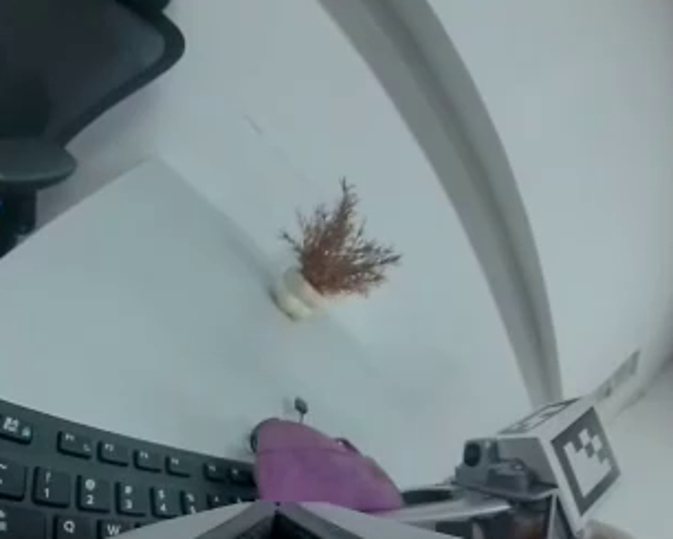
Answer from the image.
Prompt: Which one's nearer, the keyboard at pixel (x=73, y=487) or the cloth at pixel (x=326, y=467)? Answer in a sentence.
Response: In the depth comparison of the keyboard at pixel (x=73, y=487) and the cloth at pixel (x=326, y=467), the closer one is the keyboard.

Prompt: Which sits closer to the camera, the spot at pixel (x=300, y=348) or the spot at pixel (x=289, y=474), in this frame? Answer in a sentence.
Response: Between the spot at pixel (x=289, y=474) and the spot at pixel (x=300, y=348), the nearer to the camera turns out to be the spot at pixel (x=289, y=474).

Prompt: Can you tell how far the spot at pixel (x=251, y=482) is from the camera? Answer in a sentence.
Response: Along the camera's viewing axis, the spot at pixel (x=251, y=482) is 18.2cm out.

Prompt: Say which is nearer to the lens: the spot at pixel (x=141, y=399) or the spot at pixel (x=56, y=251). Answer in a sentence.
Response: Comparing the spot at pixel (x=141, y=399) and the spot at pixel (x=56, y=251), the smaller distance from the camera belongs to the spot at pixel (x=141, y=399).

Prompt: Guess how far the spot at pixel (x=480, y=498) is from the lens. Answer in a sentence.
Response: The depth of the spot at pixel (x=480, y=498) is 17.8cm.

Prompt: The cloth at pixel (x=326, y=467) and the keyboard at pixel (x=73, y=487): distance? Answer in a sentence.
Response: The vector from the cloth at pixel (x=326, y=467) to the keyboard at pixel (x=73, y=487) has a length of 14.2cm.

Prompt: Work out how far the spot at pixel (x=179, y=293) is from the camera's viewpoint. Answer in a sentence.
Response: The distance between the lens and the spot at pixel (x=179, y=293) is 34.1cm.

Prompt: Could you tell me how far apart the spot at pixel (x=141, y=399) and the spot at pixel (x=289, y=474) really are? Answer in a sentence.
Response: The distance separating the spot at pixel (x=141, y=399) and the spot at pixel (x=289, y=474) is roughly 10.9cm.

